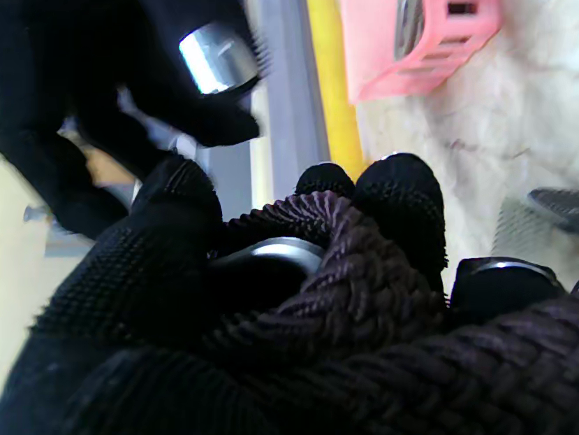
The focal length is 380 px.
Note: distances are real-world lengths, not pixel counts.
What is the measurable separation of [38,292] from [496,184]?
45.4cm

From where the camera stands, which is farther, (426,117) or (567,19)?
(426,117)

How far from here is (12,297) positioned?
0.410 m

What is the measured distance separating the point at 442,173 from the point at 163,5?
1.005 ft

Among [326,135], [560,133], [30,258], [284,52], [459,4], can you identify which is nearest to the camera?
[560,133]

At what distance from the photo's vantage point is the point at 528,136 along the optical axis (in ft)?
0.757

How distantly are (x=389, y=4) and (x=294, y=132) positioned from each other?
245 millimetres

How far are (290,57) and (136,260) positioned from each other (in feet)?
2.093

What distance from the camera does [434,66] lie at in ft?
0.977

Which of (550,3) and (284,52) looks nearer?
(550,3)

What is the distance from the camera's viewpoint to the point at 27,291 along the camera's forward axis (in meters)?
0.414

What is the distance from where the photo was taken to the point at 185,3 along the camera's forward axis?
0.097 m

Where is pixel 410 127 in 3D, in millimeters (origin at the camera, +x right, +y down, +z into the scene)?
(133, -98, 417)

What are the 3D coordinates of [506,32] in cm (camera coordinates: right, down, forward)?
(14.2, -12.0, 24.4)

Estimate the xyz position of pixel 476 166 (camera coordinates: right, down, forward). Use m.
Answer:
(0.146, -0.040, 0.292)

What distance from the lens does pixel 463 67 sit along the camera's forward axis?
0.991 feet

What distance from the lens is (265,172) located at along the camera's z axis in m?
0.533

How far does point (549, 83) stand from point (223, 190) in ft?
1.255

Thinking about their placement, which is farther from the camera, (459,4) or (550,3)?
(459,4)

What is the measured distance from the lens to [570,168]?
0.655ft

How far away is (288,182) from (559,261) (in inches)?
14.55

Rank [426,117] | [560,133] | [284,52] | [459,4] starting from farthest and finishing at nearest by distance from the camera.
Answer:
[284,52] > [426,117] > [459,4] > [560,133]

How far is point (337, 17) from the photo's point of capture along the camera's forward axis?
71.1 centimetres
